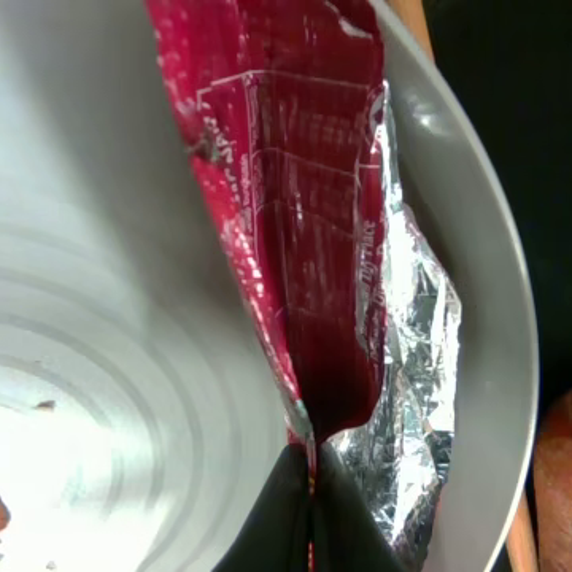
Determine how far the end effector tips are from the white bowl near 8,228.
Estimated at 6.4 cm.
